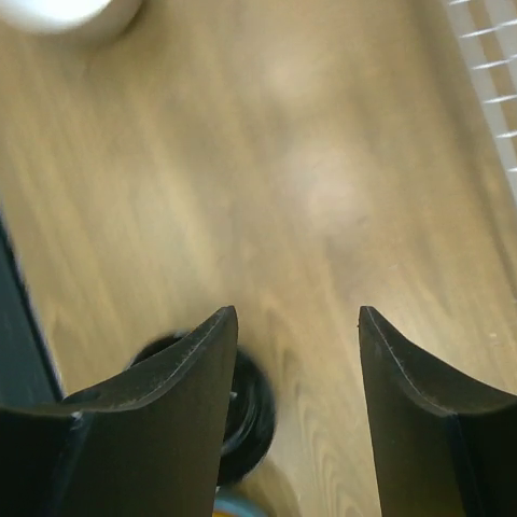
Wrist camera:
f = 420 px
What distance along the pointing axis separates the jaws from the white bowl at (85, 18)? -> 10.1 in
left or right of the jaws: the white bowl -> left
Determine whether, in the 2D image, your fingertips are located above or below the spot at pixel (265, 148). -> below
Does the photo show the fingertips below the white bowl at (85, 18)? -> yes
